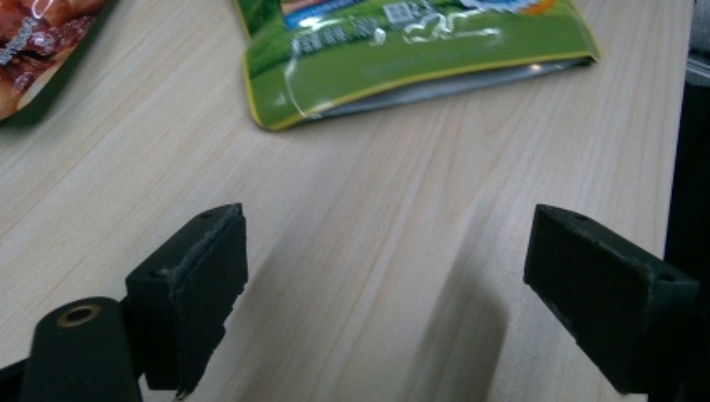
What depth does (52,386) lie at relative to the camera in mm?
45

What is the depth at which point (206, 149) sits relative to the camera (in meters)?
0.128

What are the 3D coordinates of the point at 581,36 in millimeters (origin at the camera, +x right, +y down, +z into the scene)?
(93, -68, 148)

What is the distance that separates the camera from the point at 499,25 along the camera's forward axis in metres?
0.138

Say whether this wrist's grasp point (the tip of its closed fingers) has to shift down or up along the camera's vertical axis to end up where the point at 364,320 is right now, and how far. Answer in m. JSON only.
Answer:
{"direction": "down", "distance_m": 0.028}

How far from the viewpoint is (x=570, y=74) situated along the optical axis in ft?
0.504

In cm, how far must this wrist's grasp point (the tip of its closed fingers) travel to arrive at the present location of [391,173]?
2.3

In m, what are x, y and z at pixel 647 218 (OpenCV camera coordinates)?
(0.103, 0.006, 0.127)

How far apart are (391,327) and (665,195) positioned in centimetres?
11.3

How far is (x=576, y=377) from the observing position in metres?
0.105

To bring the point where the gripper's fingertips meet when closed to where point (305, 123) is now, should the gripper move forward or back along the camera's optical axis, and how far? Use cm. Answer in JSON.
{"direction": "forward", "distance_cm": 2.2}

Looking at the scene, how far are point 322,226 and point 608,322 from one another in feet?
0.259

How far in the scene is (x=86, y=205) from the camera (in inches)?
4.62

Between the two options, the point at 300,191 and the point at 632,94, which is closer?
the point at 300,191

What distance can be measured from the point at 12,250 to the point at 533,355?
160 millimetres

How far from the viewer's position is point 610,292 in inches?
2.71

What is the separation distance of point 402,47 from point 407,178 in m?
0.047

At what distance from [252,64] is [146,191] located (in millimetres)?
59

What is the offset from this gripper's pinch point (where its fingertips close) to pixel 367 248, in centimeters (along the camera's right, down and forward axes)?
(-0.6, 0.8, 0.3)

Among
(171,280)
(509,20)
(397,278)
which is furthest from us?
(509,20)

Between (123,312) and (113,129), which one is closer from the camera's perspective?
(123,312)

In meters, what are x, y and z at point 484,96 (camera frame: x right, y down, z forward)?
(0.052, -0.042, 0.146)

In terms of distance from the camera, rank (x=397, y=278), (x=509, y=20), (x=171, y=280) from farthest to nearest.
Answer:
(x=509, y=20), (x=397, y=278), (x=171, y=280)

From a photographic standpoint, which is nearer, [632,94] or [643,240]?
[643,240]

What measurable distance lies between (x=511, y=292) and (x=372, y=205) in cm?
5.2

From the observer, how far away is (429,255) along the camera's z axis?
117 millimetres

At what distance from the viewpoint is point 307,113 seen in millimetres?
127
